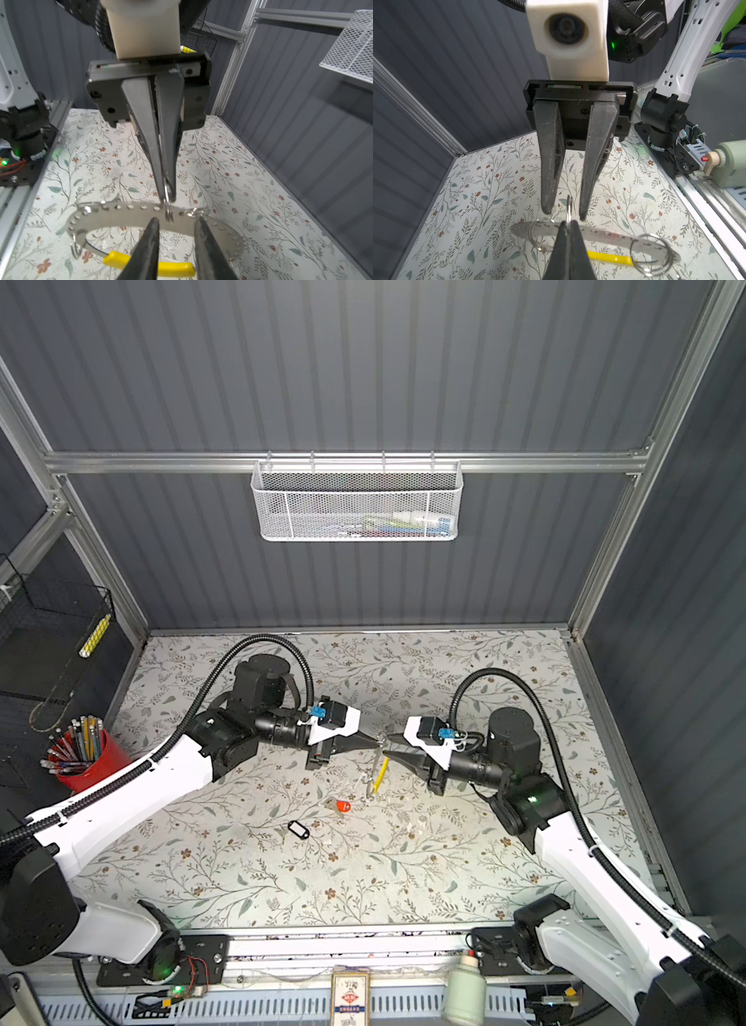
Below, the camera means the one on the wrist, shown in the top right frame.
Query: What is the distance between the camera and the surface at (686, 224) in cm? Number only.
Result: 29.1
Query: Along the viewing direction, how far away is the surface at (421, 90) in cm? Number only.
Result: 59.4
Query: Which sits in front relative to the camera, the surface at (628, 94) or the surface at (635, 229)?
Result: surface at (628, 94)
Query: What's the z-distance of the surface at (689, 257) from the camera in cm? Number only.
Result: 26.0
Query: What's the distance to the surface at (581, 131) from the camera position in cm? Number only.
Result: 16.0
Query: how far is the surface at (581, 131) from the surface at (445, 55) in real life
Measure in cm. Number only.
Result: 59.3
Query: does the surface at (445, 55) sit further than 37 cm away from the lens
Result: yes
